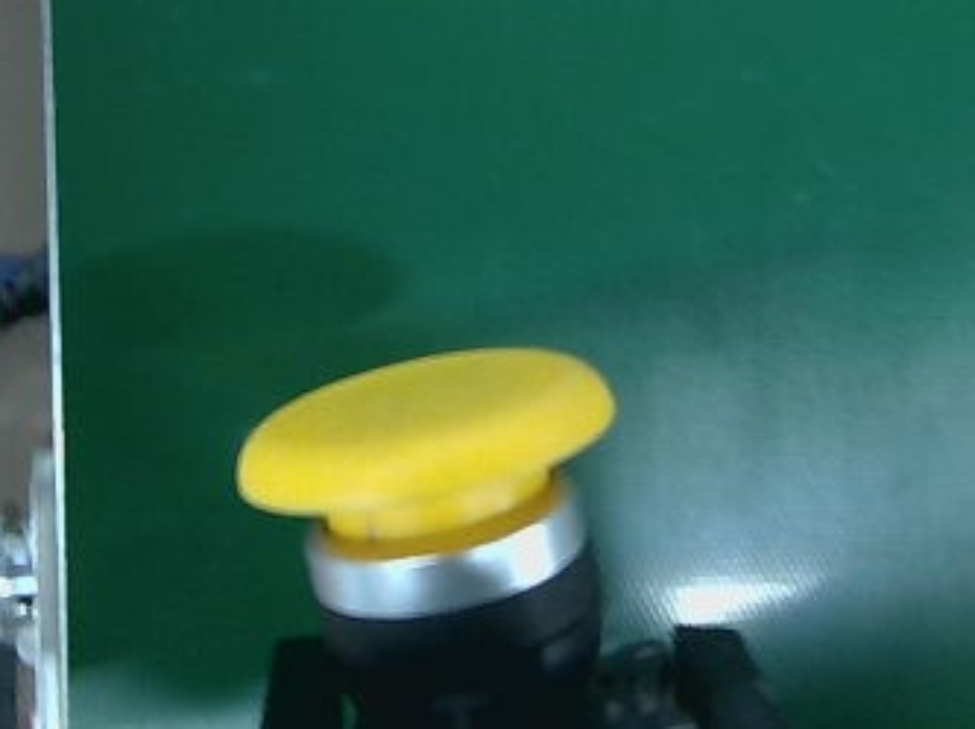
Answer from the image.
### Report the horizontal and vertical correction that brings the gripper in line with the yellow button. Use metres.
Left 0.010 meters, then up 0.039 meters

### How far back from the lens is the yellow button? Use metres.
Approximately 0.134 meters

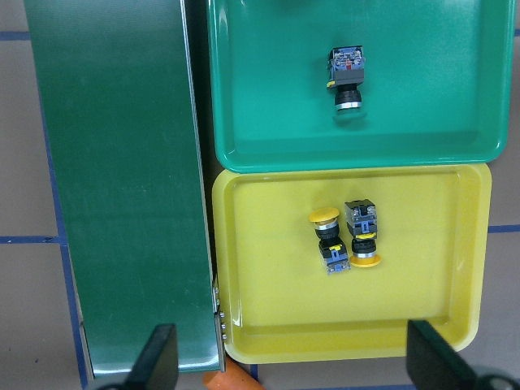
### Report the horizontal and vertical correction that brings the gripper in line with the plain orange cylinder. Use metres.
Left 0.047 meters, then down 0.215 meters

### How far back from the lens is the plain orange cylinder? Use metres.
Approximately 0.497 meters

